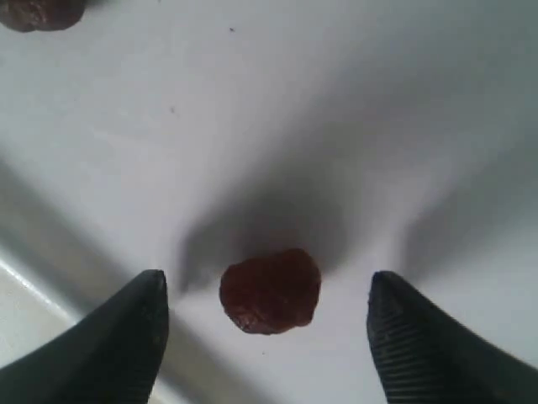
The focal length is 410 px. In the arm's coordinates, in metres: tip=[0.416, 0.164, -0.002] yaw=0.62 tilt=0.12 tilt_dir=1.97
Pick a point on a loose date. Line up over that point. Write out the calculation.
Loose date: at (271, 290)
Where the gripper would land: (273, 302)
Gap right in the picture ≈ -0.001 m
Gap up in the picture ≈ 0.007 m
Picture right, in the arm's axes = (cos(yaw), sin(yaw)) = (cos(0.62), sin(0.62)) = (0.814, 0.581)
Picture up, in the arm's axes = (-sin(yaw), cos(yaw)) = (-0.581, 0.814)
Move = gap right · picture right + gap up · picture up = -0.001 · (0.814, 0.581) + 0.007 · (-0.581, 0.814) = (-0.005, 0.005) m
Goal = tip + move = (0.416, 0.164) + (-0.005, 0.005) = (0.411, 0.169) m
Length of the move = √((-0.005)² + 0.005²) = 0.007 m
Lined up before the move (within 0.02 m)? 0.007 < 0.02, so yes
